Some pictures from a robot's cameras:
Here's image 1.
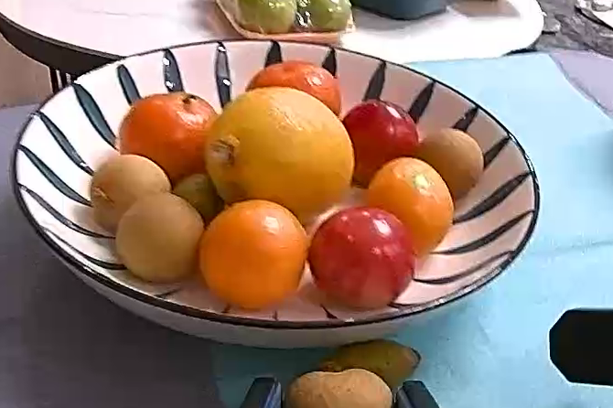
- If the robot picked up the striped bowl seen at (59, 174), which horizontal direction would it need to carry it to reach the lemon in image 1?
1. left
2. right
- 2
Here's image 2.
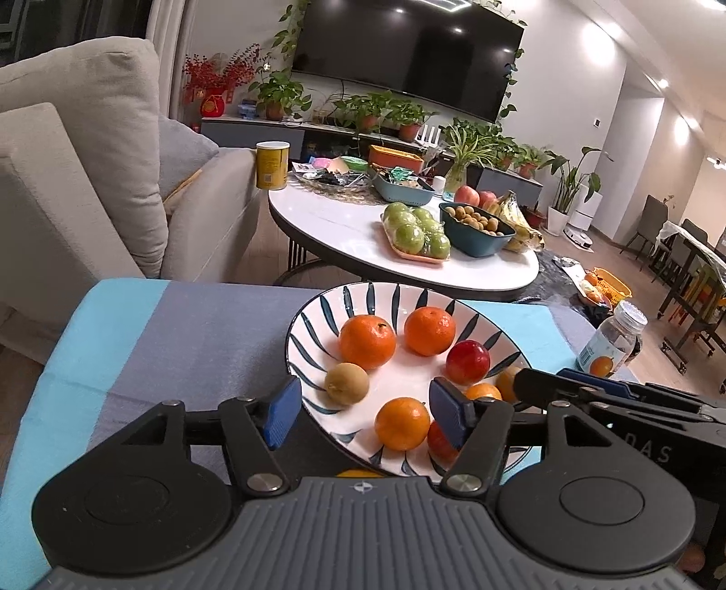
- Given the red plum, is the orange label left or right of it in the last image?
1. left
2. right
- 2
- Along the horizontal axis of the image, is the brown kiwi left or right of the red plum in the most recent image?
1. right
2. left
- 2
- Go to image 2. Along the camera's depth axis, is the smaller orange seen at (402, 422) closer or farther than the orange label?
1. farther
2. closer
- 2
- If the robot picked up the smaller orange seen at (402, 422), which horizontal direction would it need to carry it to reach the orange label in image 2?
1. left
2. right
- 2
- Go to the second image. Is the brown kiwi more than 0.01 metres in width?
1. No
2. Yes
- 2
